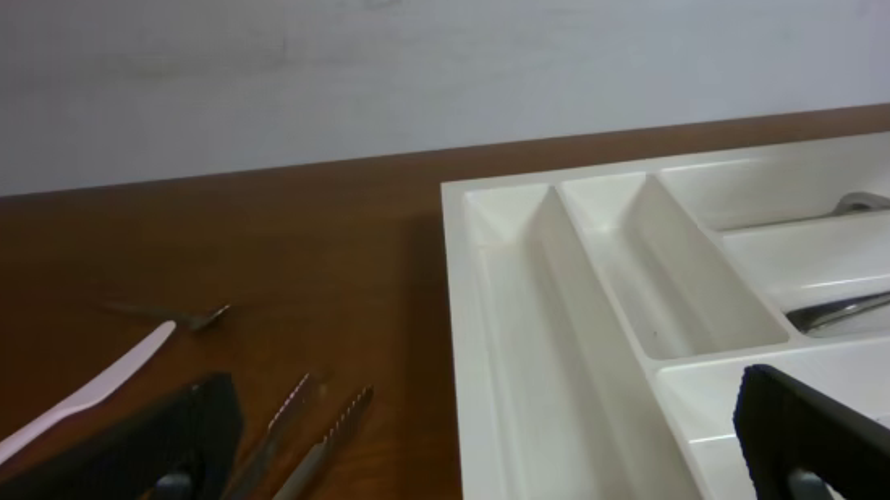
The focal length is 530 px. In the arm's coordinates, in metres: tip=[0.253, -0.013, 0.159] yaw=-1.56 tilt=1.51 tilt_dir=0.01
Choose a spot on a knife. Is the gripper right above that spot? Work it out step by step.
Knife: pixel (345, 427)
Where the gripper would land: below the picture
Offset right in the picture ≈ -0.093 m
Offset up in the picture ≈ 0.129 m
Picture right, in the arm's axes = (cos(yaw), sin(yaw)) = (cos(-1.56), sin(-1.56)) = (0.011, -1.000)
Picture up, in the arm's axes = (-sin(yaw), cos(yaw)) = (1.000, 0.011)
Move = offset right * picture right + offset up * picture up = -0.093 * (0.011, -1.000) + 0.129 * (1.000, 0.011) = (0.128, 0.094) m
New position = tip + move = (0.253, -0.013) + (0.128, 0.094) = (0.381, 0.081) m
Distance to move = sqrt(0.128^2 + 0.094^2) = 0.159 m
Lined up (within 0.02 m)? 0.159 >= 0.02, so no
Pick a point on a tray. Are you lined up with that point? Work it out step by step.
Tray: pixel (628, 275)
Where the gripper would land: below the picture
Offset right in the picture ≈ 0.093 m
Offset up in the picture ≈ 0.254 m
Picture right, in the arm's axes = (cos(yaw), sin(yaw)) = (cos(-1.56), sin(-1.56)) = (0.011, -1.000)
Picture up, in the arm's axes = (-sin(yaw), cos(yaw)) = (1.000, 0.011)
Move = offset right * picture right + offset up * picture up = 0.093 * (0.011, -1.000) + 0.254 * (1.000, 0.011) = (0.255, -0.090) m
New position = tip + move = (0.253, -0.013) + (0.255, -0.090) = (0.508, -0.103) m
Distance to move = sqrt(0.255^2 + (-0.090)^2) = 0.270 m
Lined up (within 0.02 m)? 0.270 >= 0.02, so no
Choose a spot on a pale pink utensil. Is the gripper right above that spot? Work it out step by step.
Pale pink utensil: pixel (99, 387)
Where the gripper would land: below the picture
Offset right in the picture ≈ -0.260 m
Offset up in the picture ≈ 0.166 m
Picture right, in the arm's axes = (cos(yaw), sin(yaw)) = (cos(-1.56), sin(-1.56)) = (0.011, -1.000)
Picture up, in the arm's axes = (-sin(yaw), cos(yaw)) = (1.000, 0.011)
Move = offset right * picture right + offset up * picture up = -0.260 * (0.011, -1.000) + 0.166 * (1.000, 0.011) = (0.163, 0.262) m
New position = tip + move = (0.253, -0.013) + (0.163, 0.262) = (0.416, 0.249) m
Distance to move = sqrt(0.163^2 + 0.262^2) = 0.309 m
Lined up (within 0.02 m)? 0.309 >= 0.02, so no
